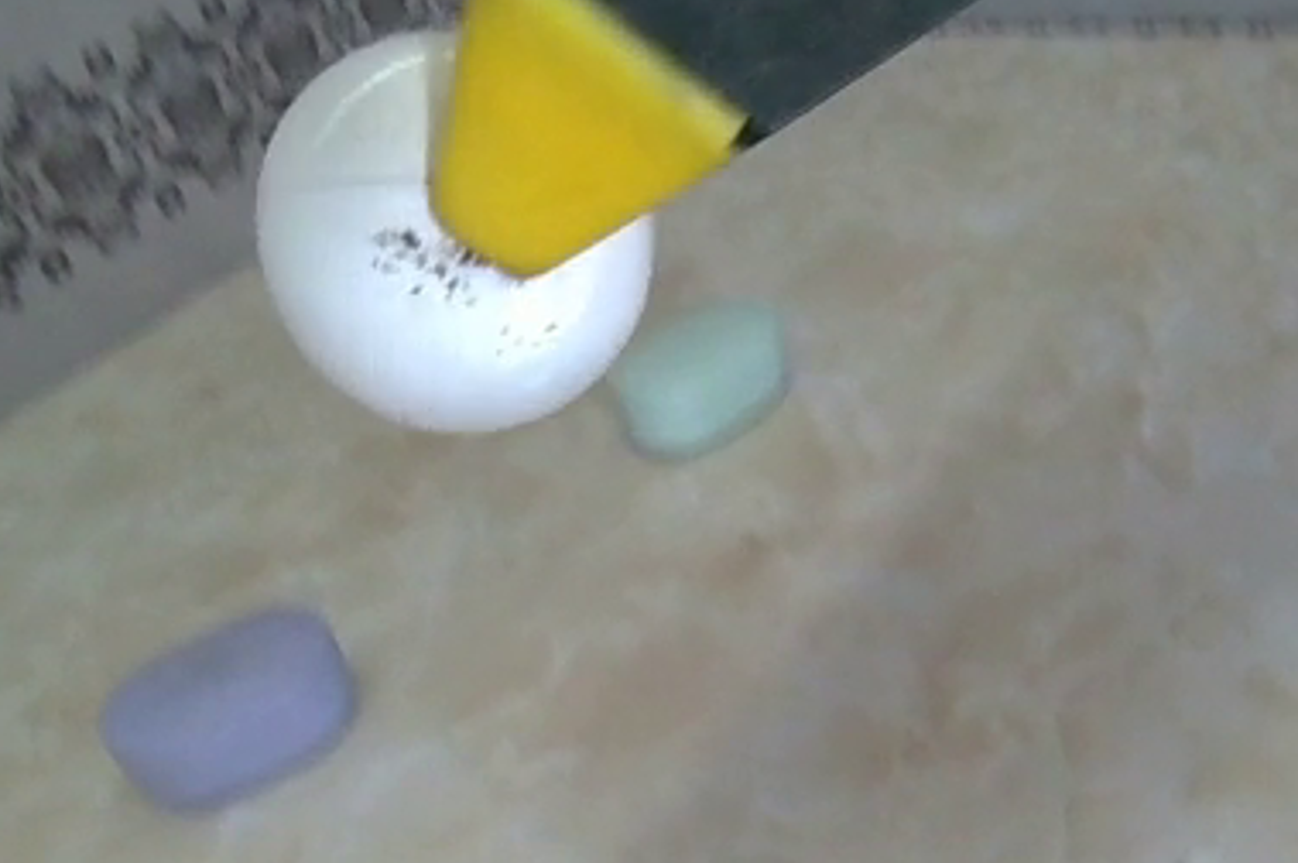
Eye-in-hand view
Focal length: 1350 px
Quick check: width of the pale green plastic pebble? 58 mm
